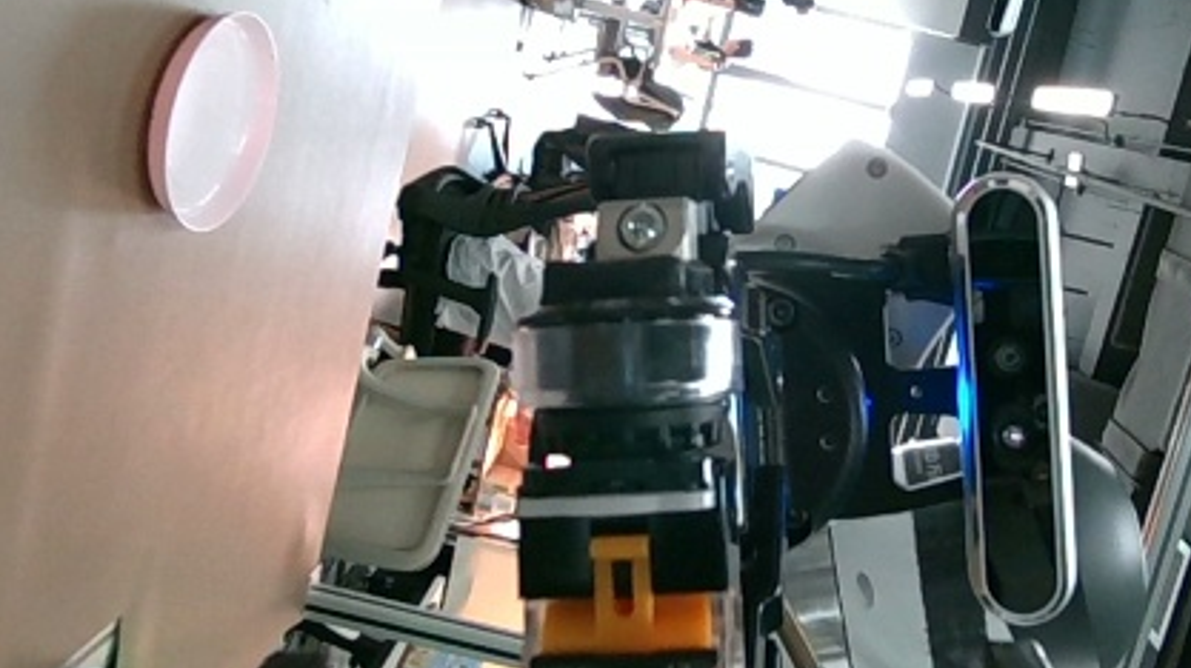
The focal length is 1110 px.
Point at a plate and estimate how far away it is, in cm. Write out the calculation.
Pixel: (221, 84)
Endpoints: (197, 230), (228, 16)
Apparent size = √((228 - 197)² + (230 - 16)²) = 216 px
Actual size ≈ 16.8 cm
Distance = focal length · actual size / apparent size = 1110 · 16.8 / 216 = 86.3 cm
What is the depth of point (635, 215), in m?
0.223
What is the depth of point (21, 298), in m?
0.697
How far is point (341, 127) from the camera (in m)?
1.181
